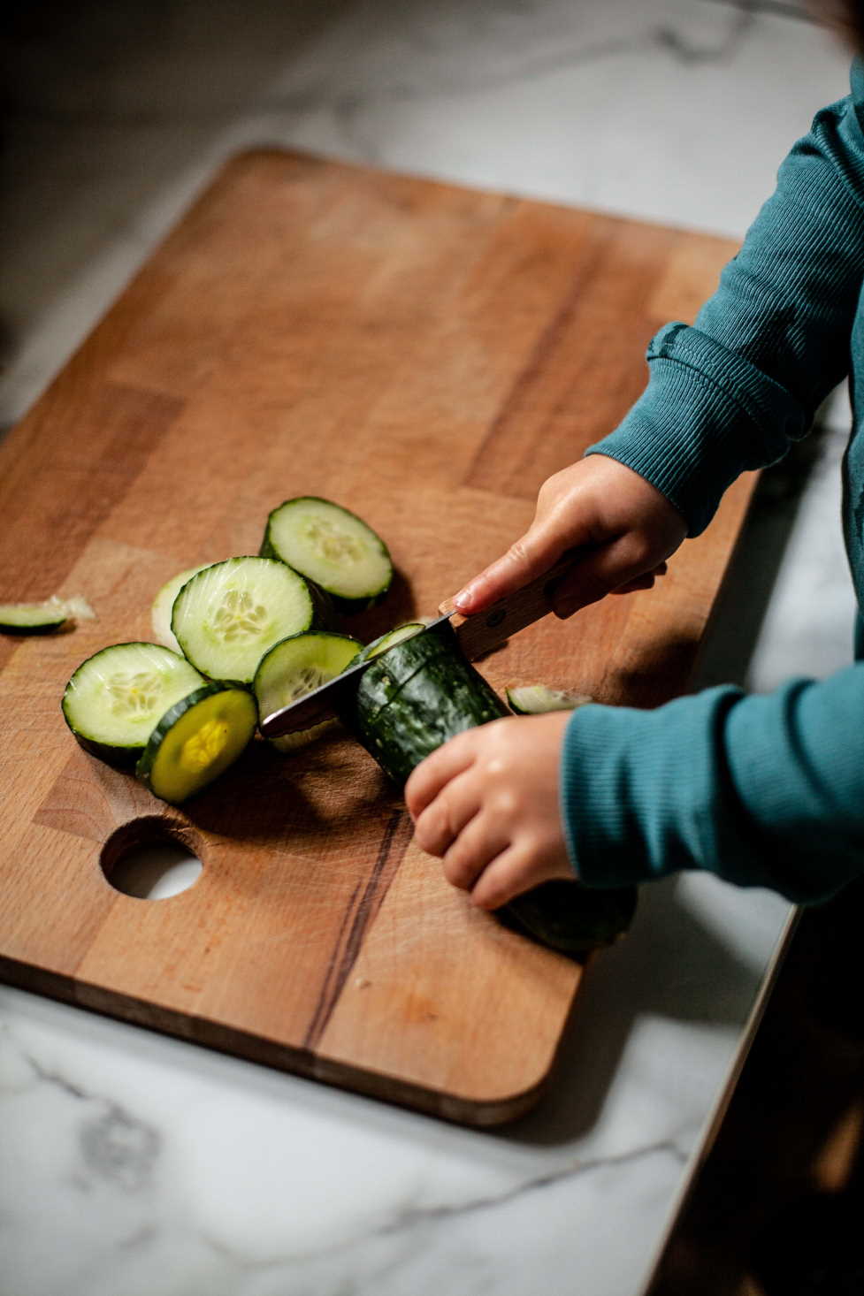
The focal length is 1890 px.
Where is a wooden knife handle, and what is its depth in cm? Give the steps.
Location: (508, 611)
Opposite edges: (460, 644), (584, 552)
Size in pixels = sqrt((584 - 460)^2 + (644 - 552)^2) = 154 px
Physical size ≈ 5.3 cm
Distance = focal length * physical size / size in pixels = 1890 * 5.3 / 154 = 65.0 cm
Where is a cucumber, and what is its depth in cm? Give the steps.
Location: (439, 713)
Opposite edges: (384, 656), (594, 946)
Size in pixels = sqrt((594 - 384)^2 + (946 - 656)^2) = 358 px
Physical size ≈ 11.6 cm
Distance = focal length * physical size / size in pixels = 1890 * 11.6 / 358 = 61.2 cm
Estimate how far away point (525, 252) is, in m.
0.838
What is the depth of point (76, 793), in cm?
63.3
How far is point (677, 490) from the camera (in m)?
0.648
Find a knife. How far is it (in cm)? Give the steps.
Location: (464, 633)
Opposite edges: (263, 731), (579, 555)
Size in pixels = sqrt((579 - 263)^2 + (731 - 555)^2) = 362 px
Physical size ≈ 12.3 cm
Distance = focal length * physical size / size in pixels = 1890 * 12.3 / 362 = 64.2 cm
